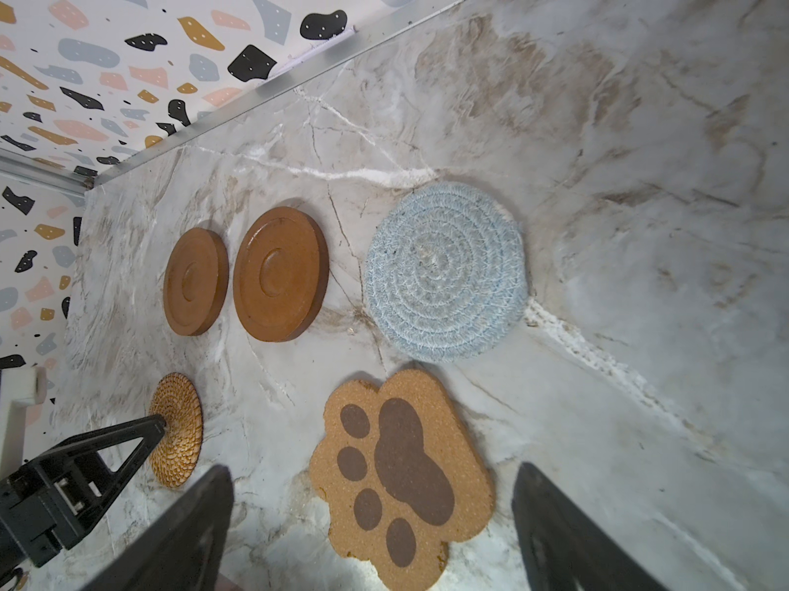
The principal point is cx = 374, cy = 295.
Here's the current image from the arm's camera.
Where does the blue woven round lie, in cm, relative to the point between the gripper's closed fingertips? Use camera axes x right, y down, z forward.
(4.3, -5.8, 10.6)
